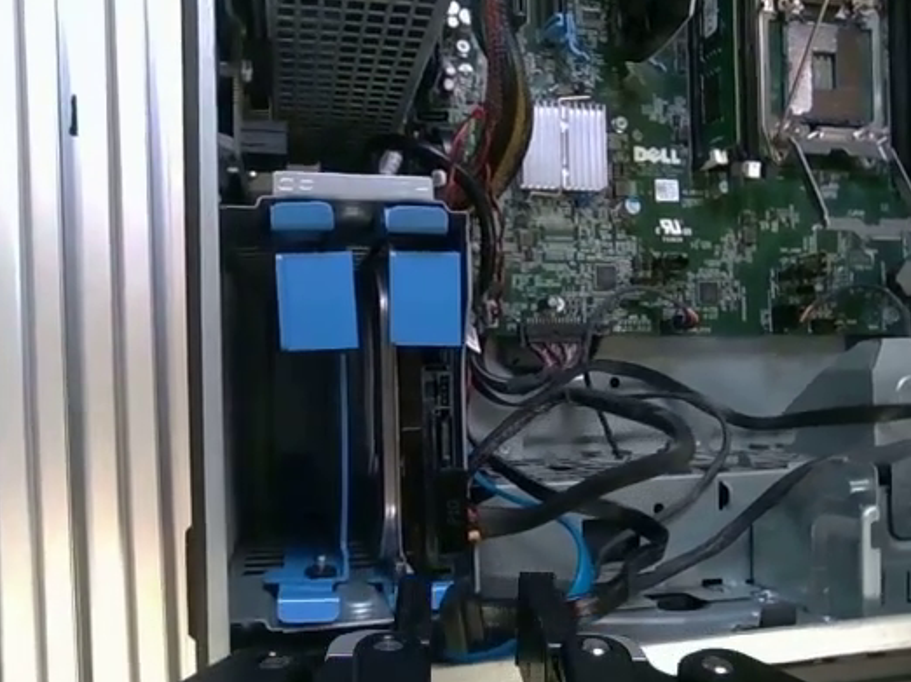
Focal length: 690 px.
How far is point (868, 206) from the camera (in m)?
0.380
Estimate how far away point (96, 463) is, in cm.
32.4
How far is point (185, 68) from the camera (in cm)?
16.9
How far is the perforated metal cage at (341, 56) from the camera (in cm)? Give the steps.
Actual size: about 5.0 cm
Edges: (272, 50), (425, 65)
Apparent size = sqrt((425 - 272)^2 + (65 - 50)^2) = 154 px
Distance from the camera = focal length * actual size / apparent size = 690 * 5.0 / 154 = 22.4 cm
